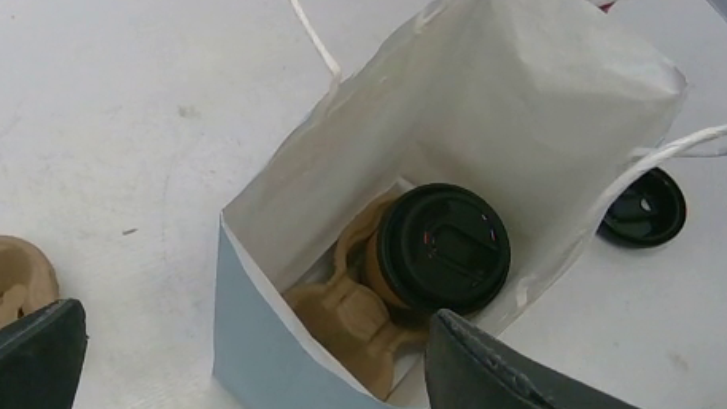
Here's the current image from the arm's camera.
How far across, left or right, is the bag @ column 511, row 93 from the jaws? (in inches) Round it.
5in to the right or so.
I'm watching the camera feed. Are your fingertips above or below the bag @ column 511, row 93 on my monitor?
In the image, the fingertips are below the bag @ column 511, row 93.
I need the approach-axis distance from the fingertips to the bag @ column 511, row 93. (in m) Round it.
Around 0.22m forward.
